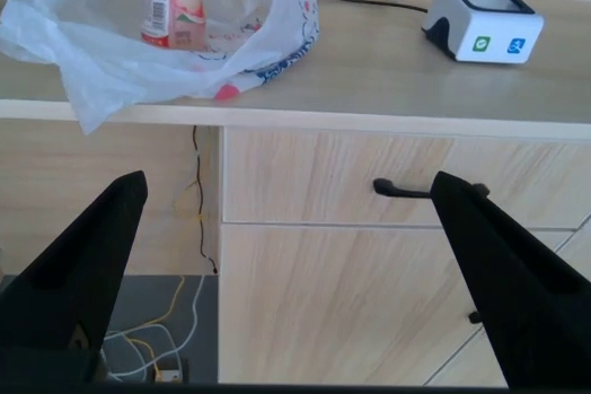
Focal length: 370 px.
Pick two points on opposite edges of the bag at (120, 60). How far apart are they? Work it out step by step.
Real size ≈ 24.5 cm
Edge pixels: (20, 60), (297, 60)
Size in pixels = 297 - 20 = 277 px
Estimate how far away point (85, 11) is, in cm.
34.0
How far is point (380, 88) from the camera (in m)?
0.367
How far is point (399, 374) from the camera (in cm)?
75.9
